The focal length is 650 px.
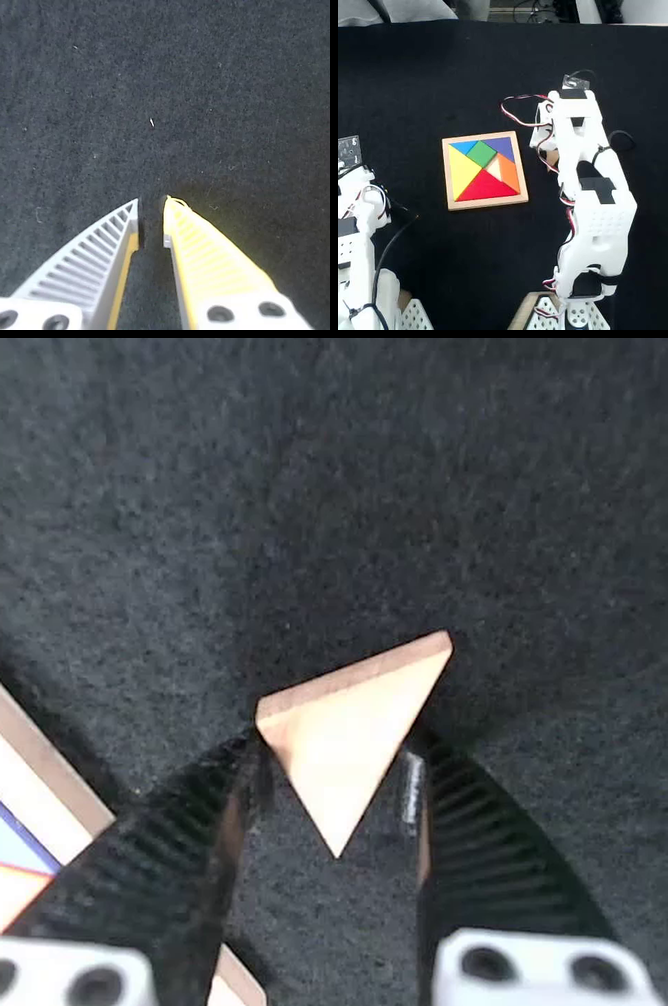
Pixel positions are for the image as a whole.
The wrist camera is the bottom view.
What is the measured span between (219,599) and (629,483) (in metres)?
0.067

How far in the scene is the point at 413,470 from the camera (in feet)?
0.325

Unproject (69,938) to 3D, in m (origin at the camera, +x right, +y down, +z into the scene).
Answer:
(-0.032, 0.033, 0.080)

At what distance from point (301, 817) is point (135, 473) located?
7.5cm

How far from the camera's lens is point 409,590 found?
0.109 m

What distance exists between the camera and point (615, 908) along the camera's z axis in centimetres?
14.8

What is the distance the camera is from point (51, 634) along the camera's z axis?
115 millimetres

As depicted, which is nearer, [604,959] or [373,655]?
[604,959]

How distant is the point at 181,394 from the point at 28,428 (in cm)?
2.4

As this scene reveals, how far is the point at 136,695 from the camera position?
4.77 inches

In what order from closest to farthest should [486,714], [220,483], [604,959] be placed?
[604,959]
[220,483]
[486,714]

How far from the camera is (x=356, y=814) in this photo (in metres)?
0.130

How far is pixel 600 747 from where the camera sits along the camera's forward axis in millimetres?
125

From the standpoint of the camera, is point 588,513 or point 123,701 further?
point 123,701

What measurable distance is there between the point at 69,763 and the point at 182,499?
61mm

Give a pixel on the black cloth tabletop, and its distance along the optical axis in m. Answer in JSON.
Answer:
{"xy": [553, 501], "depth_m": 0.101}

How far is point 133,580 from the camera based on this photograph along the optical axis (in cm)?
10.9

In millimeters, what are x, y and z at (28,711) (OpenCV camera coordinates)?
(-58, 8, 124)
